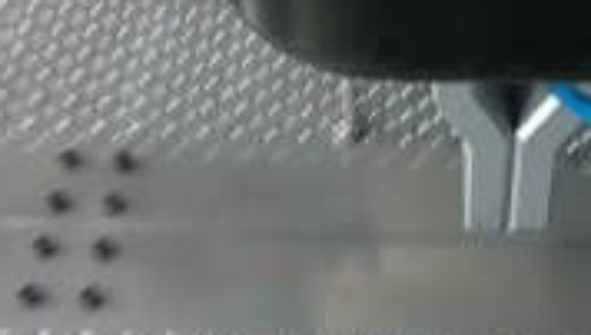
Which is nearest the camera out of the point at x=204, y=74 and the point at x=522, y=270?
The point at x=522, y=270
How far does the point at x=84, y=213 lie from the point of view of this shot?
~57.0 cm
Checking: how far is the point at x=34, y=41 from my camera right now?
~65.7 cm
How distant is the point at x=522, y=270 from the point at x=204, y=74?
~23.4 cm
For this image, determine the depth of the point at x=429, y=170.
~57.9 cm
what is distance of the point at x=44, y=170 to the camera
~59.1 cm
